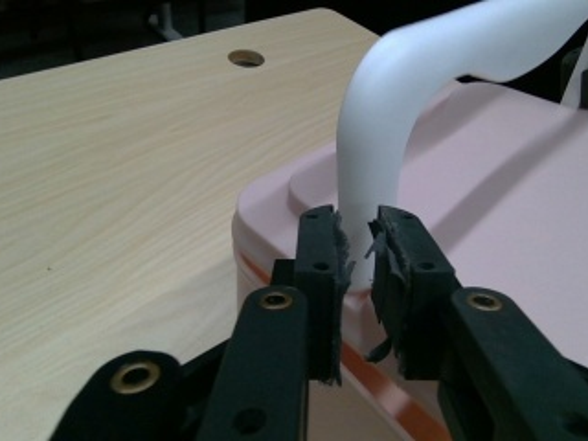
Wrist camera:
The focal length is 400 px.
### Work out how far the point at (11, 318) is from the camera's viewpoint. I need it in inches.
Approx. 11.1 in.

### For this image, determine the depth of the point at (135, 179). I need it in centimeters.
Approx. 37.9 cm.

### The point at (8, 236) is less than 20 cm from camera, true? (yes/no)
No.

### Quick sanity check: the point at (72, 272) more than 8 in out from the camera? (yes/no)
Yes.

